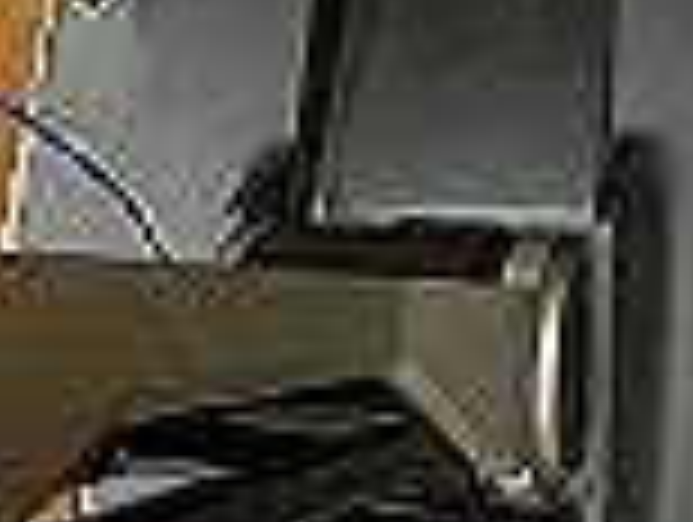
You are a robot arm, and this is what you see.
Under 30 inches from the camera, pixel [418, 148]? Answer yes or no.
yes
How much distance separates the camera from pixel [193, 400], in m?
0.184 metres
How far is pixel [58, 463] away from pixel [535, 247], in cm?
23.2 centimetres
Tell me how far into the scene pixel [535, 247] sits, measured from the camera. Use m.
0.340 metres
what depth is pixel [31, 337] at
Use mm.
150 millimetres
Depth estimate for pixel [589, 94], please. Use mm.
431 millimetres
